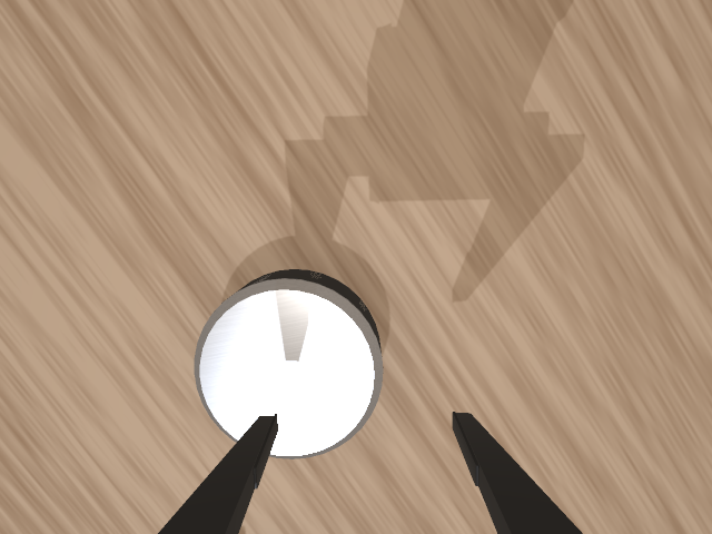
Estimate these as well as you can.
Checking: how far is the can @ [292, 362] from my camera right now? Give it in millimetres. No need to be exact.
192
is the spot at [135, 259] closer than 480 millimetres to the camera
yes
So how far away from us is the spot at [516, 89] in this picture? Give it in millimetres. No need to be exact.
207
Say the depth of the spot at [709, 503]. Give it in millimetres. No need to be exact.
238
What's the depth of the spot at [130, 406] in this frame? Give it in millimetres. No need to be exact.
234
